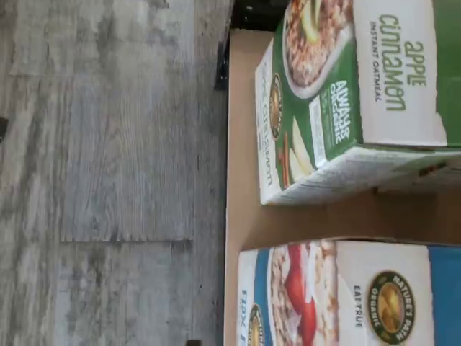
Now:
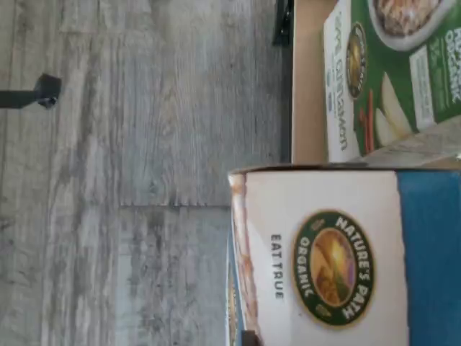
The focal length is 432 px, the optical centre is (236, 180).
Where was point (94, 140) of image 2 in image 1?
[38, 177]
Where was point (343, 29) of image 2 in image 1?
[267, 78]
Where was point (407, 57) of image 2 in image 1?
[307, 104]
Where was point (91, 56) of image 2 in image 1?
[38, 98]
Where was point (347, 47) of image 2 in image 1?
[270, 94]
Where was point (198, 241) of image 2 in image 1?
[139, 276]
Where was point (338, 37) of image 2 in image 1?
[264, 85]
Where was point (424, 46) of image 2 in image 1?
[318, 95]
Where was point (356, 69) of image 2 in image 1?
[276, 113]
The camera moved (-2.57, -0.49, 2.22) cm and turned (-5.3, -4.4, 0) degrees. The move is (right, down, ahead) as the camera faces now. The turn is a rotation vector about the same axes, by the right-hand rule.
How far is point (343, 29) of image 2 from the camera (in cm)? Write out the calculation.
In image 1: (267, 78)
Lens distortion: small
With the camera's turn undone = (267, 78) rotated by (5.3, 4.4, 0) degrees = (302, 34)
Disparity in x = 302 - 343 = -41 px
Pixels from centre = 302 - 236 = 66 px
Depth = (focal length × move right - pixels from centre × move ahead) / disparity = (432 × (-2.57) - 66 × 2.22) / (-41) = (-1110.24 - 146.52) / (-41) = -1256.76 / (-41) = 30.7 cm
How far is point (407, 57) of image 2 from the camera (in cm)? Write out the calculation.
In image 1: (307, 104)
Lens distortion: small
With the camera's turn undone = (307, 104) rotated by (5.3, 4.4, 0) degrees = (343, 60)
Disparity in x = 343 - 407 = -64 px
Pixels from centre = 343 - 236 = 107 px
Depth = (focal length × move right - pixels from centre × move ahead) / disparity = (432 × (-2.57) - 107 × 2.22) / (-64) = (-1110.24 - 237.54) / (-64) = -1347.78 / (-64) = 21.1 cm
